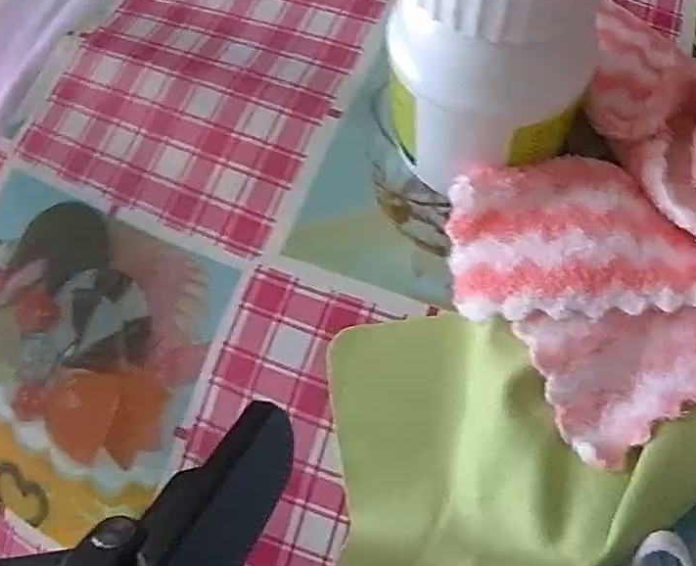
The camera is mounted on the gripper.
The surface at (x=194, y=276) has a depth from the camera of 0.203 metres.
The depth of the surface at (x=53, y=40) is 0.243 metres.
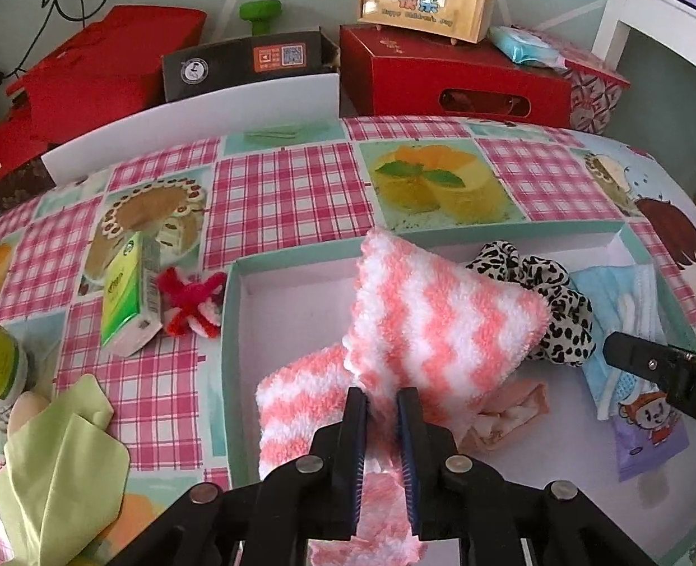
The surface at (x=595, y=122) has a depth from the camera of 0.501 metres.
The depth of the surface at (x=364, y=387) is 0.114 metres.
